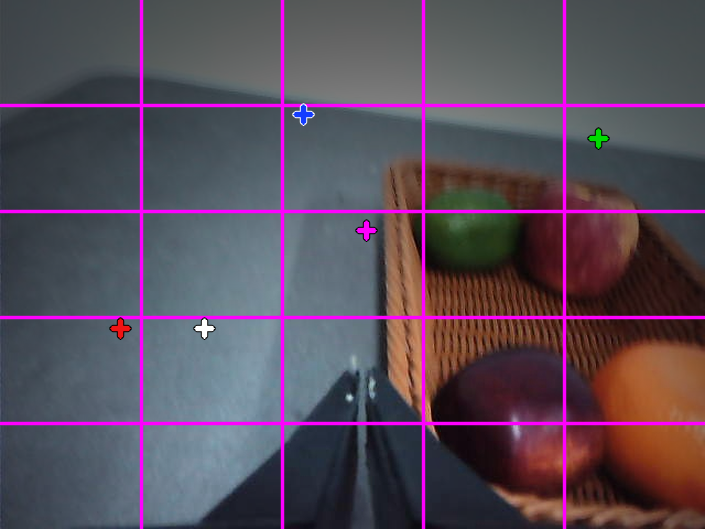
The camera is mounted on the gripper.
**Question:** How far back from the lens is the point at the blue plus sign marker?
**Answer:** 66.8 centimetres

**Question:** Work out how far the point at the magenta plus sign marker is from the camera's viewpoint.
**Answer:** 42.6 centimetres

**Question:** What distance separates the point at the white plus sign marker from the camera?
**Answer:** 29.8 centimetres

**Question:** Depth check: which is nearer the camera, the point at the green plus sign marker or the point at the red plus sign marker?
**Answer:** The point at the red plus sign marker

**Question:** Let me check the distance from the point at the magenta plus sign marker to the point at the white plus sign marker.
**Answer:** 17.3 centimetres

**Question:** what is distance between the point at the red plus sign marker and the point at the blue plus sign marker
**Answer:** 45.1 centimetres

